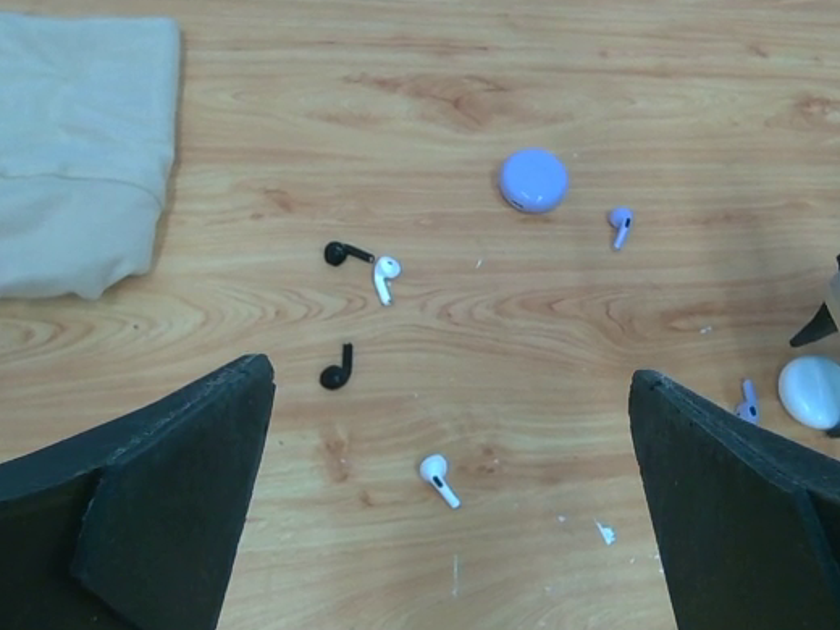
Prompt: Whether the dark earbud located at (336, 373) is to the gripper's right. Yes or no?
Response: no

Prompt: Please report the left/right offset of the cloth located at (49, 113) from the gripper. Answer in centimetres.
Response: 27.3 cm to the left

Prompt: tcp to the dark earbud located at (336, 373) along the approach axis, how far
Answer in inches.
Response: about 5.2 in

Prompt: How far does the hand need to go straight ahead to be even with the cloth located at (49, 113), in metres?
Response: about 0.275 m

